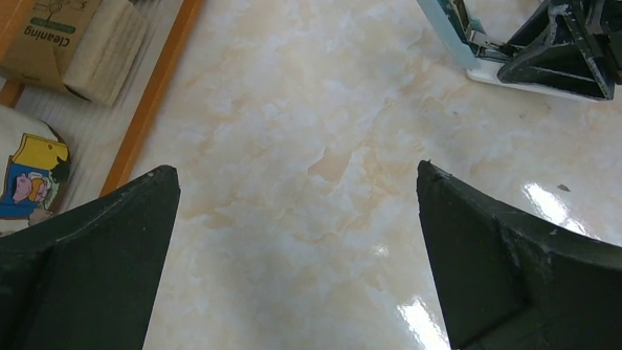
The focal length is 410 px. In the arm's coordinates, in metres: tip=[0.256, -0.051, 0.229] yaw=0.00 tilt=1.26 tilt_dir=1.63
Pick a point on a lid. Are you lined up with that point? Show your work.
Lid: pixel (443, 11)
Where the gripper would land if lowered straight down: (347, 238)
Offset right in the image ≈ 0.085 m
Offset up in the image ≈ 0.146 m
Image right, in the arm's axes = (cos(yaw), sin(yaw)) = (cos(0.00), sin(0.00)) = (1.000, 0.000)
Image up, in the arm's axes = (-sin(yaw), cos(yaw)) = (0.000, 1.000)
Move = offset right × image right + offset up × image up = 0.085 × (1.000, 0.000) + 0.146 × (0.000, 1.000) = (0.085, 0.146) m
New position = tip + move = (0.256, -0.051) + (0.085, 0.146) = (0.341, 0.095) m
Distance to move = √(0.085² + 0.146²) = 0.169 m
Lined up (within 0.02 m)? 0.169 ≥ 0.02, so no
